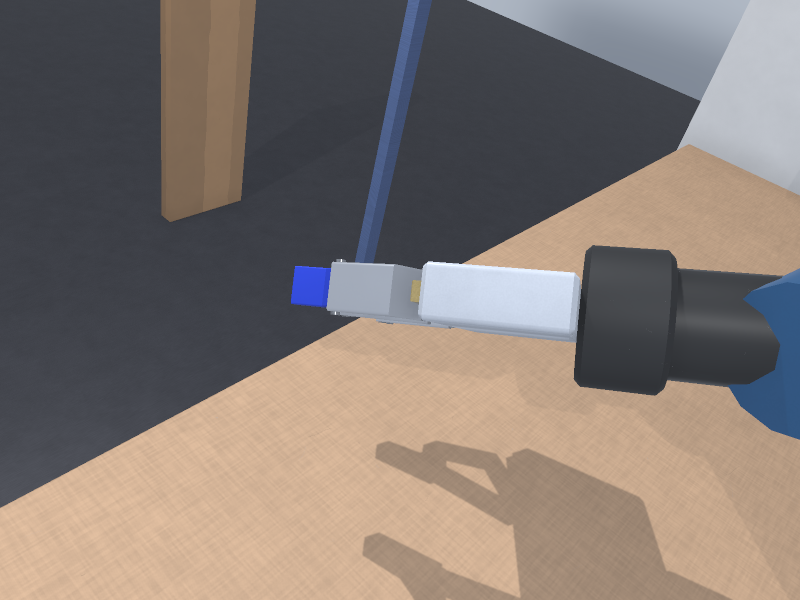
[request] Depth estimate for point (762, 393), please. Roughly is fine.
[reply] 12 in
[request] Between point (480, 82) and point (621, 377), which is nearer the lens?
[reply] point (621, 377)
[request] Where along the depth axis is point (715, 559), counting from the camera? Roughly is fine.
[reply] 16 in
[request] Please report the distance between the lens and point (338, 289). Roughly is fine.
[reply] 12 in
